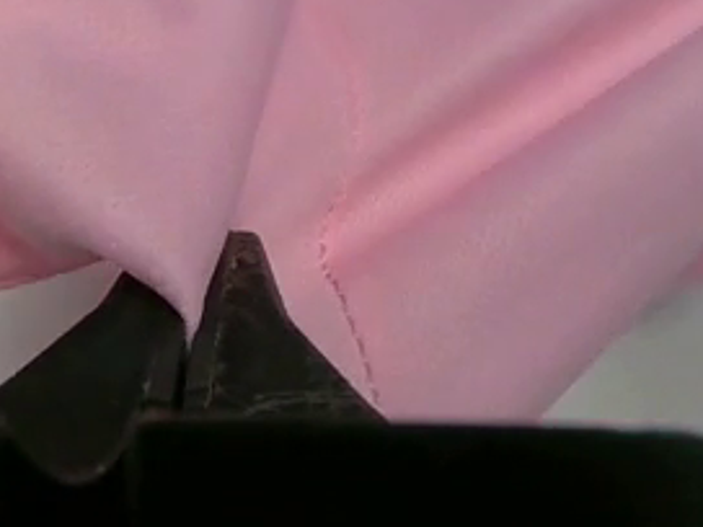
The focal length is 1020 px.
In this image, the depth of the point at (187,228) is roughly 126 millimeters.
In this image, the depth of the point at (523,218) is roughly 183 millimeters.
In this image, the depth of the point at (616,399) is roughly 465 millimeters.
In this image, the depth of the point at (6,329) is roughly 370 millimeters.
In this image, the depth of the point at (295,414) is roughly 83 millimeters.
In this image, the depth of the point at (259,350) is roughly 97 millimeters.
